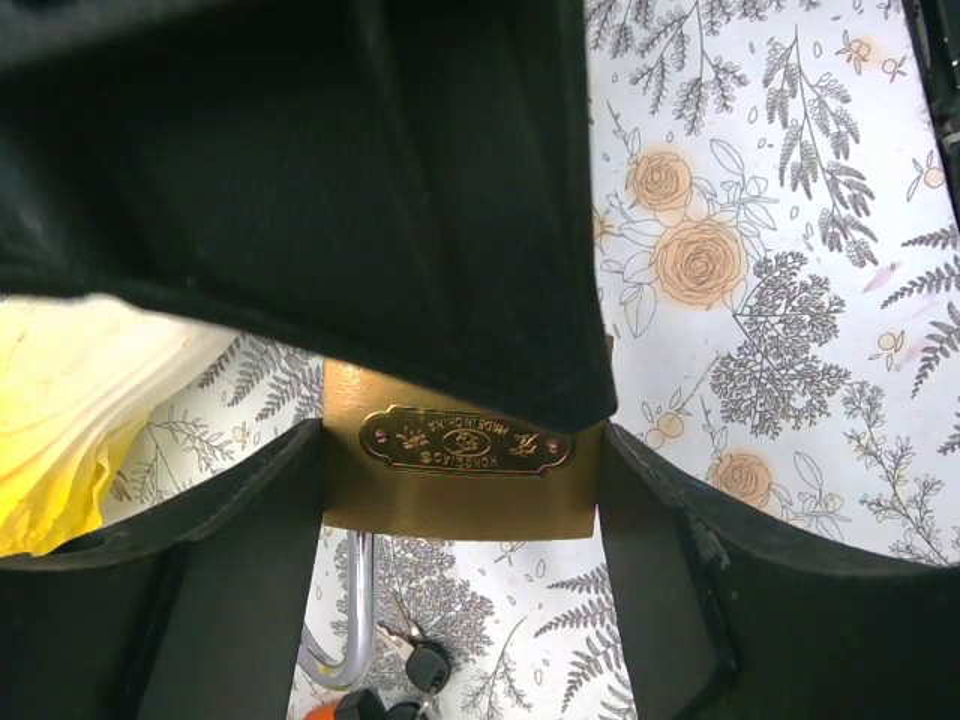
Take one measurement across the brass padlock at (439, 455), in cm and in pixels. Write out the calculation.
Actual size ≈ 6.3 cm
Edge pixels: (326, 443), (596, 473)
Size in pixels = sqrt((596 - 326)^2 + (473 - 443)^2) = 272 px
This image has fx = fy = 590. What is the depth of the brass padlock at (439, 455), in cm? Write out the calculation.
Distance = focal length * actual size / size in pixels = 590 * 6.3 / 272 = 13.7 cm
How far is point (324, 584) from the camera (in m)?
0.320
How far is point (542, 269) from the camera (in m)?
0.086
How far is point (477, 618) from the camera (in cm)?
30.8
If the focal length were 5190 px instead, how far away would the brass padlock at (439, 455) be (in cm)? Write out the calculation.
Distance = focal length * actual size / size in pixels = 5190 * 6.3 / 272 = 120.2 cm
